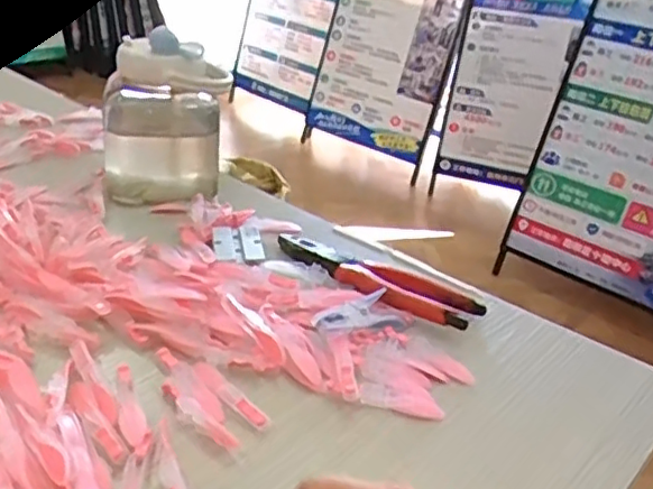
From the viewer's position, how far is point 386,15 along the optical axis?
276.6 cm

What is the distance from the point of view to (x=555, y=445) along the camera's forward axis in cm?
43.3

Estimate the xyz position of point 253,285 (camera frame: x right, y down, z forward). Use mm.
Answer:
(-58, 32, 548)

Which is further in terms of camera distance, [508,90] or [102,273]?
[508,90]

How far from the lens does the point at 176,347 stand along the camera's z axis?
1.580ft

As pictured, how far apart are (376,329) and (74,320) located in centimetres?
21.8

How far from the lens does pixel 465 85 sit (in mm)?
2538

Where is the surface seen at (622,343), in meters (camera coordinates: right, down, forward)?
(0.809, 0.272, 1.912)

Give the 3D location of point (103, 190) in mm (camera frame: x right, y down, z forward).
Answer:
(-216, -53, 676)

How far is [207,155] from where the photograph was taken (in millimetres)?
696

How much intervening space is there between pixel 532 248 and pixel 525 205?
12.4 centimetres

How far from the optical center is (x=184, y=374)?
450 millimetres

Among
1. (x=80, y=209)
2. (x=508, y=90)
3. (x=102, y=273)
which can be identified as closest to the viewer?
(x=102, y=273)

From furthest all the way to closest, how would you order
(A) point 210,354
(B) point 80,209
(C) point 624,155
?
1. (C) point 624,155
2. (B) point 80,209
3. (A) point 210,354

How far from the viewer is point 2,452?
360 millimetres

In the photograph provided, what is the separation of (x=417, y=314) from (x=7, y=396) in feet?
0.94

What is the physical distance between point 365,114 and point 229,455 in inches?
99.54

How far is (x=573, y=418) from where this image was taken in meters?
0.45

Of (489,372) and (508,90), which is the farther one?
(508,90)

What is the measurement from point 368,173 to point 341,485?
2.66 meters

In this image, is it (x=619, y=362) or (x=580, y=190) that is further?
(x=580, y=190)

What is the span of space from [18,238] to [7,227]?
0.78 inches

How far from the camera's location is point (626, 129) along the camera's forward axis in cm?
190.6
